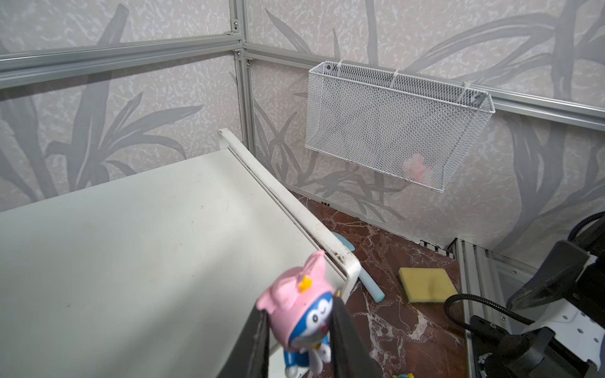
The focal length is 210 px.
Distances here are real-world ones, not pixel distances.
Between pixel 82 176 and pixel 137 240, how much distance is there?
0.38 m

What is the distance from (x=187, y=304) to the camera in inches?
5.01

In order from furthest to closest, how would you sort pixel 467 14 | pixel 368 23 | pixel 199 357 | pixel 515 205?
pixel 515 205 > pixel 368 23 > pixel 467 14 > pixel 199 357

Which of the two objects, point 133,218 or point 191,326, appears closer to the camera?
point 191,326

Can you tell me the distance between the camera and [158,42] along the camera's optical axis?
409mm

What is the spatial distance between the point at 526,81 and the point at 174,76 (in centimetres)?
72.1

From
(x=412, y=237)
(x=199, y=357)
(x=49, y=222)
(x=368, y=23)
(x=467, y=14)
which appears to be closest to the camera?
(x=199, y=357)

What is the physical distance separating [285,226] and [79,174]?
0.45m

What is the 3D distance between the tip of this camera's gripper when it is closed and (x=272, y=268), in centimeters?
5.7

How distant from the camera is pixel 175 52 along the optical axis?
431 millimetres

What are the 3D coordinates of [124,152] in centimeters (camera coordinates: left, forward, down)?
(37.1, 44.4, -6.9)

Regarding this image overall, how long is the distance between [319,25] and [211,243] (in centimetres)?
54.4

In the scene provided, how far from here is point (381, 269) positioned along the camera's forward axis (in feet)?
1.75

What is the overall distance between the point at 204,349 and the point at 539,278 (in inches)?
11.36

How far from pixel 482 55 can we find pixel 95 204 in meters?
0.62

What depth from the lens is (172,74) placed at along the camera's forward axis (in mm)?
478

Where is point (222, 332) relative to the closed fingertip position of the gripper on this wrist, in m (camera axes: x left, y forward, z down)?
(0.043, 0.024, 0.024)

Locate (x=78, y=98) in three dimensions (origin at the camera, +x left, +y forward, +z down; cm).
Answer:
(37.4, 35.5, -14.1)

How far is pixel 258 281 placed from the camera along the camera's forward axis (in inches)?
5.51

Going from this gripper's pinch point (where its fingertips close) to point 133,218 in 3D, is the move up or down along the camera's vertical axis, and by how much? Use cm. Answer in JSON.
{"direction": "up", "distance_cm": 2.8}

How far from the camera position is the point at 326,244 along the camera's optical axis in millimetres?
136

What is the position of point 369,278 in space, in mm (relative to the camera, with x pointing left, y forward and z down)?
(-156, 487, 195)

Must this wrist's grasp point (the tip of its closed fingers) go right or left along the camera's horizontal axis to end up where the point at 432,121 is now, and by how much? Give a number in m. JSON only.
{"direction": "right", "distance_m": 0.270}

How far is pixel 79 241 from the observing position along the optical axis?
0.498 ft

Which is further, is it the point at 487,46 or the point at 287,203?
the point at 487,46

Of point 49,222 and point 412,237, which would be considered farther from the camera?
point 412,237

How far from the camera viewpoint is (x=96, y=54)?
1.080 feet
